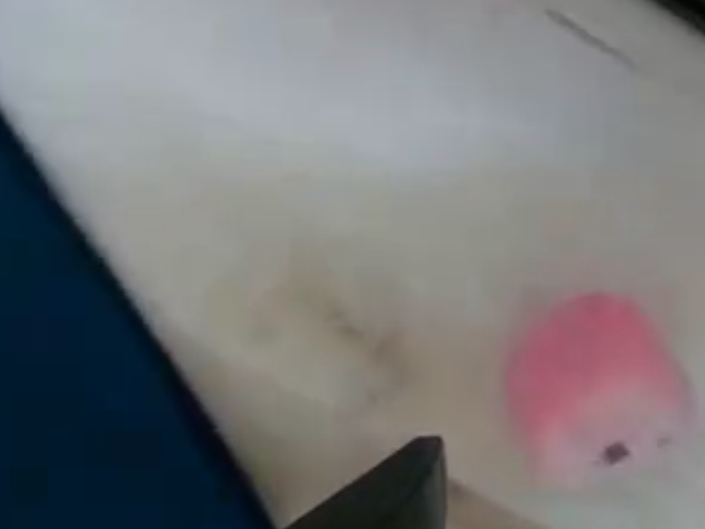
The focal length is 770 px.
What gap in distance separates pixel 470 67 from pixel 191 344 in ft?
0.241

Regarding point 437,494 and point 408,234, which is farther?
point 408,234

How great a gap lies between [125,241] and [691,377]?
0.110 meters

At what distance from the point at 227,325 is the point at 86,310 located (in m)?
0.025

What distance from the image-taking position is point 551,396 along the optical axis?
11.7cm

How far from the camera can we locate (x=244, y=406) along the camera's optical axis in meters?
0.154

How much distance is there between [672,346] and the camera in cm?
14.0

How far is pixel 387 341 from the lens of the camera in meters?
0.149

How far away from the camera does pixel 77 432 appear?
0.510 feet

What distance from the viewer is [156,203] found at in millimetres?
153

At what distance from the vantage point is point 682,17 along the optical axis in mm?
135

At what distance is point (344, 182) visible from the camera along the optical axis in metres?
0.148

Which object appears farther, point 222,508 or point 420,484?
point 222,508

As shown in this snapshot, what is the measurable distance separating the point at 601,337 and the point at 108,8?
10.5 centimetres

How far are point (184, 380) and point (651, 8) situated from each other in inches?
4.39

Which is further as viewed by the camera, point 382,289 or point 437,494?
point 382,289

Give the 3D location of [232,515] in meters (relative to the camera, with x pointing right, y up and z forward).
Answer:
(-0.023, -0.048, 0.152)

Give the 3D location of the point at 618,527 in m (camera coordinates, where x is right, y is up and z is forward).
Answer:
(0.053, -0.053, 0.144)

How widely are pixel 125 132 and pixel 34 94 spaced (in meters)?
0.017

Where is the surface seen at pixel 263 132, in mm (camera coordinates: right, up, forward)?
(-15, 24, 150)

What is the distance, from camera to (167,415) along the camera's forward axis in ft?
0.503
